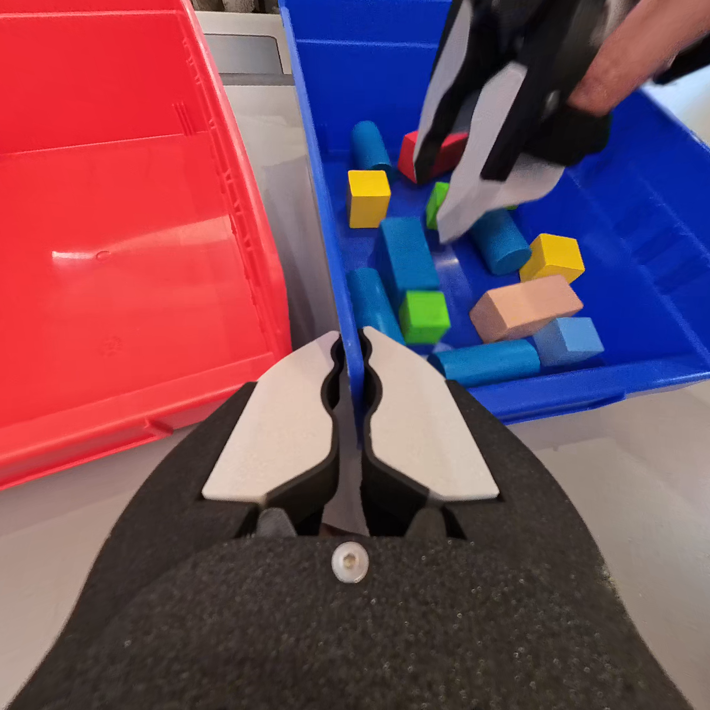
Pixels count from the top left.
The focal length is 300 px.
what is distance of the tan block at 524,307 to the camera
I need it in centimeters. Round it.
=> That's 19 cm.
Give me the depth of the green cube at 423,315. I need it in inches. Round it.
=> Around 7 in.
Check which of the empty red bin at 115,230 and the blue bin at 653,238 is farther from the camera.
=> The farther one is the empty red bin.
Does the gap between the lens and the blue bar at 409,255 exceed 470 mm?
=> nope
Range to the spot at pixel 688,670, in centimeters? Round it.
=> Approximately 15 cm.
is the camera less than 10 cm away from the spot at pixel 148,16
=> nope
